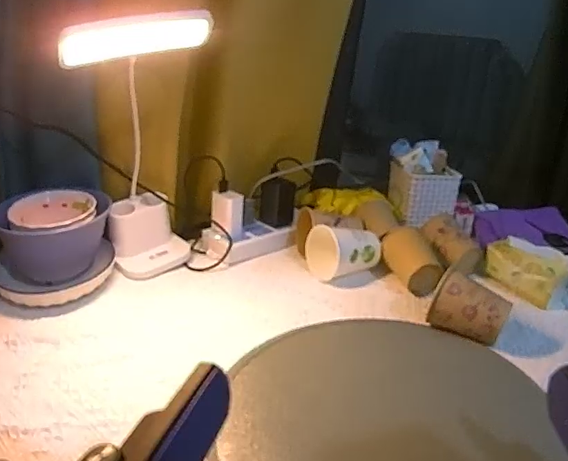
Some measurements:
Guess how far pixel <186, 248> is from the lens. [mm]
585 mm
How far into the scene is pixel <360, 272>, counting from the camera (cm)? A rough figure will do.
59 cm
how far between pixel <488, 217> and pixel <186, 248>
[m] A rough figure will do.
0.52 m
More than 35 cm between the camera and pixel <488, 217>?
yep
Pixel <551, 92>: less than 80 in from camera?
yep
